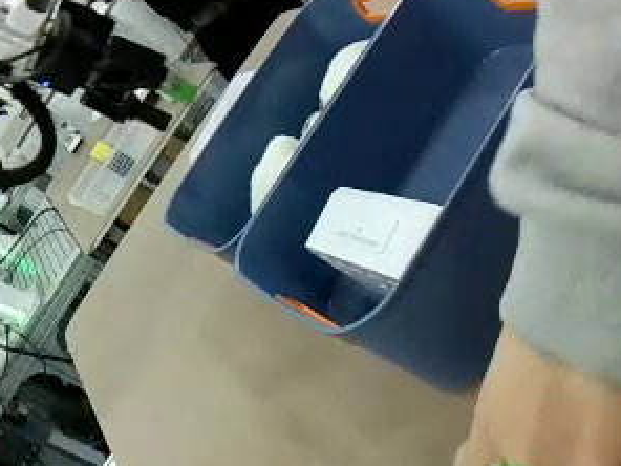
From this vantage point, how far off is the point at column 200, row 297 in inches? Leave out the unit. 30.9
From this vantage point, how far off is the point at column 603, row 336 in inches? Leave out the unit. 9.9
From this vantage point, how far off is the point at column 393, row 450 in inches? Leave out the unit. 17.6
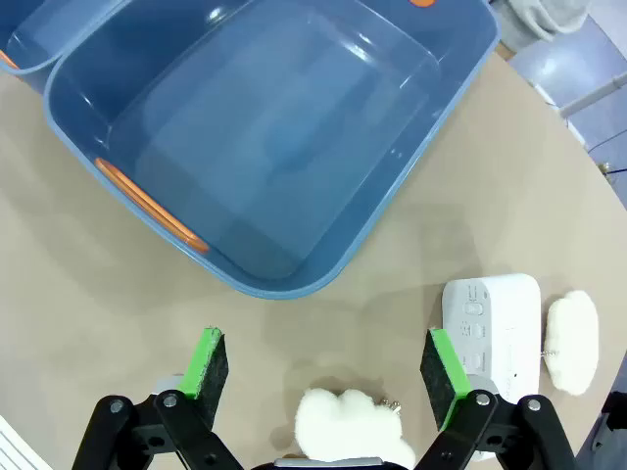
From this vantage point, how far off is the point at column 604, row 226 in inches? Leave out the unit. 12.4
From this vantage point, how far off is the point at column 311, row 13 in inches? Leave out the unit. 10.7
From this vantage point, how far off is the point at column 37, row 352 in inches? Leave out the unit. 8.2
